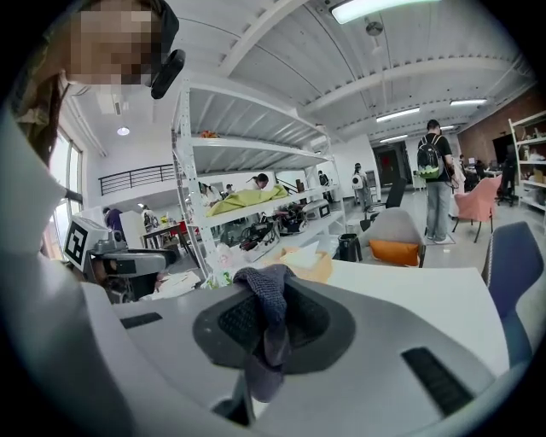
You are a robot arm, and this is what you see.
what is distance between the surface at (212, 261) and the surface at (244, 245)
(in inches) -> Roughly 16.0 inches.
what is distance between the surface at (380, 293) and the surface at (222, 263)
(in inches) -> Roughly 33.1 inches.
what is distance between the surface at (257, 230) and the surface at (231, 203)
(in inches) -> Roughly 16.7 inches.
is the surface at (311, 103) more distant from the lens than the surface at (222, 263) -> Yes.
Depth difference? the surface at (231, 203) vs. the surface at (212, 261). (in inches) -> Roughly 13.6 inches.
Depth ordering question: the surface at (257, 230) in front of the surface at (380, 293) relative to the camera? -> No.
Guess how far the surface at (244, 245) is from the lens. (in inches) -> Roughly 38.9 inches.
